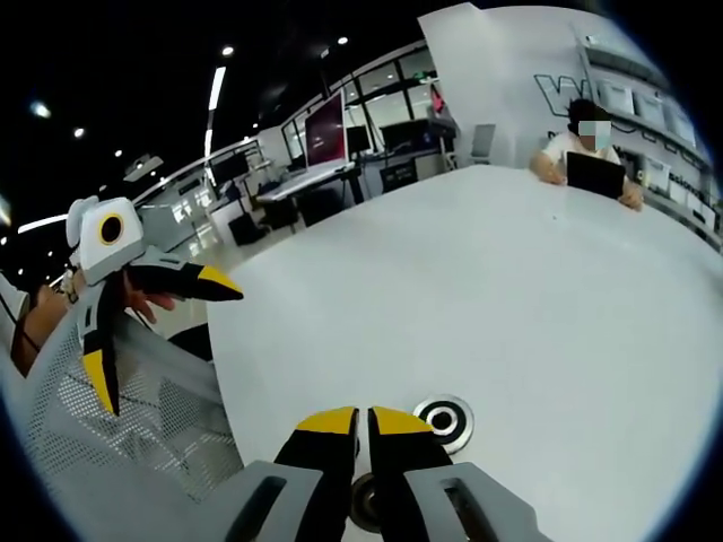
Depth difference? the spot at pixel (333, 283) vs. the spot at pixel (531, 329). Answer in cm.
Around 14.6 cm, I think.

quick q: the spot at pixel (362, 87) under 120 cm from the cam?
no

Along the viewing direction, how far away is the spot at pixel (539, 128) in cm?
Somewhere near 138.8 cm.

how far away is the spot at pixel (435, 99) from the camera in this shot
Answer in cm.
I'd estimate 177.1 cm.

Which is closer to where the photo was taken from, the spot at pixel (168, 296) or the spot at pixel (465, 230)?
Pretty sure it's the spot at pixel (168, 296).

